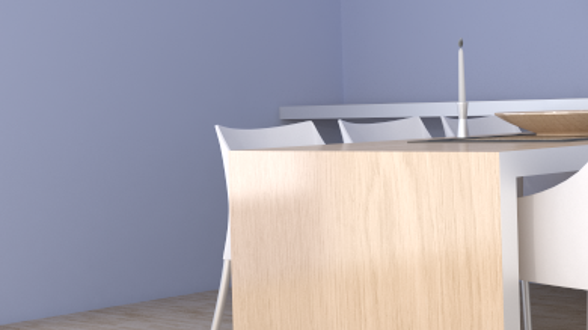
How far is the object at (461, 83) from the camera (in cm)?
463.2
